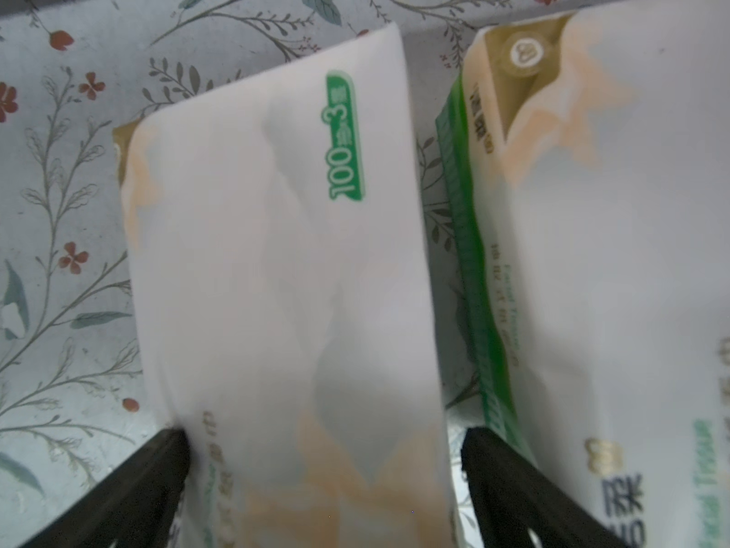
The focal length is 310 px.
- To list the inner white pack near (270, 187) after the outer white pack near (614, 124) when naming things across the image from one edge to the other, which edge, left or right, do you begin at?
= right
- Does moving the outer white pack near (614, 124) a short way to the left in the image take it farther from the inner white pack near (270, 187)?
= no
